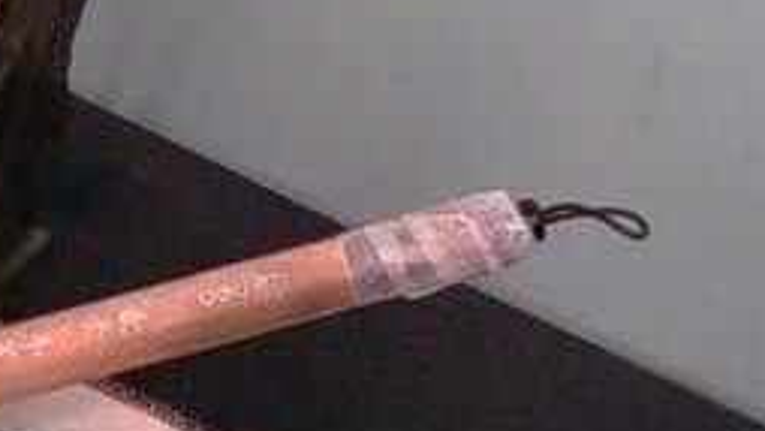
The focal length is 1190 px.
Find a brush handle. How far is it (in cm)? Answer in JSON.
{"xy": [471, 236], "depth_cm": 20.9}
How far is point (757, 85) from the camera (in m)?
0.427
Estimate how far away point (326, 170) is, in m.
0.484
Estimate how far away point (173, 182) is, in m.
0.465
